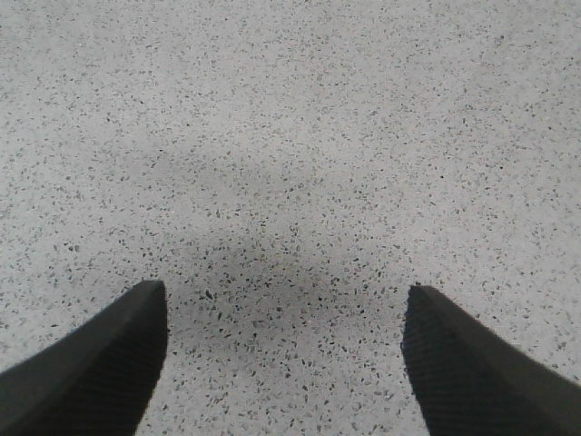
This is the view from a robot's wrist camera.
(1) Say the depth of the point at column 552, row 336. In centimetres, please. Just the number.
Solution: 24.5
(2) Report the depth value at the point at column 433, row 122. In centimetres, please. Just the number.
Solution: 30.9
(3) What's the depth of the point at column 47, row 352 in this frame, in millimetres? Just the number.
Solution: 79
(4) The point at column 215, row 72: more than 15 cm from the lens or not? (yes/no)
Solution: yes
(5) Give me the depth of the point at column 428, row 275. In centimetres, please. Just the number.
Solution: 25.9
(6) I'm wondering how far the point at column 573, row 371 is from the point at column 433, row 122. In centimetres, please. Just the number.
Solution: 17.0
